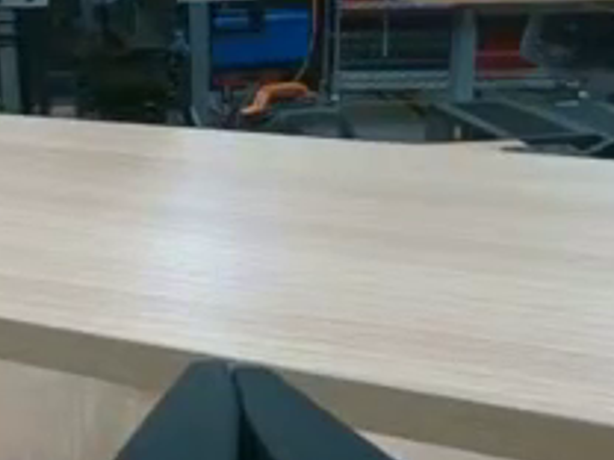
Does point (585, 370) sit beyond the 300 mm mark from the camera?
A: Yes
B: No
B
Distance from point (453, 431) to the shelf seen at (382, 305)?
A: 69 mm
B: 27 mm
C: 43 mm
C
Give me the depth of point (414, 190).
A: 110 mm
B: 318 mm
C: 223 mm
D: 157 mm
B
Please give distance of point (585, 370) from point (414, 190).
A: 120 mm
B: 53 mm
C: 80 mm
A
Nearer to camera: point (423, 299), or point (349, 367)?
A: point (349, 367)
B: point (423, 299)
A
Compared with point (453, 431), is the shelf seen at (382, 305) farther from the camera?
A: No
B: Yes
B
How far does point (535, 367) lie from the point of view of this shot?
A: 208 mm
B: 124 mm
A
